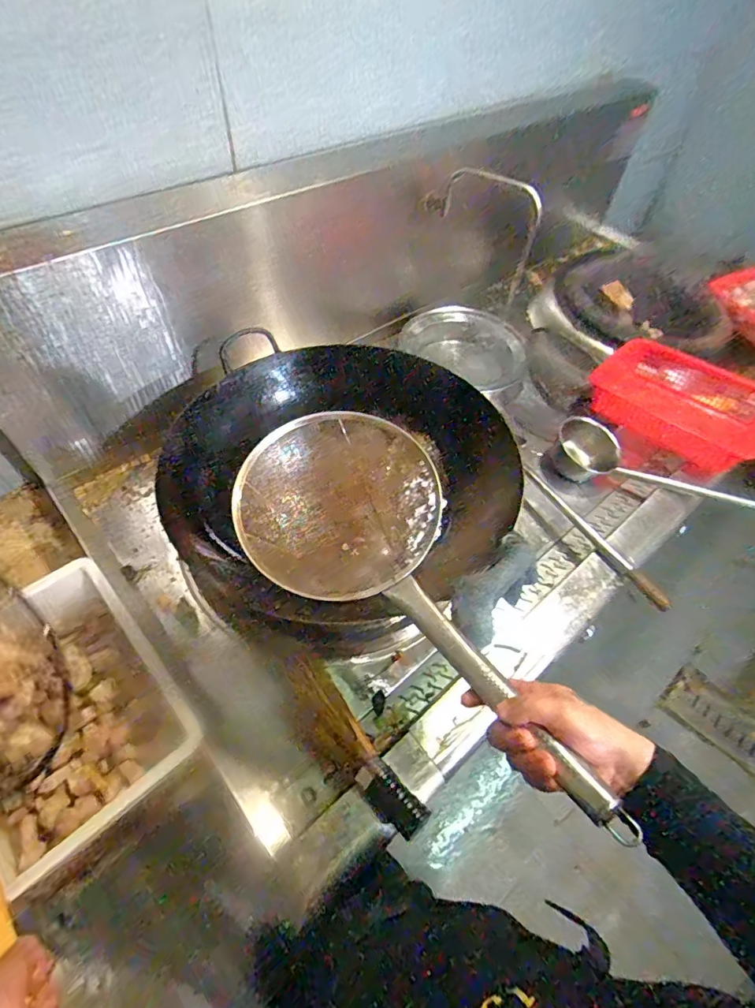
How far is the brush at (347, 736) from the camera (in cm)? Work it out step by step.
Edge pixels: (284, 662), (410, 838)
Real size across the line of sight ≈ 28.0 cm
Apparent size = sqrt((410 - 284)^2 + (838 - 662)^2) = 216 px
Focal length ≈ 480 px
Depth = focal length * real size / apparent size = 480 * 28.0 / 216 = 62.2 cm
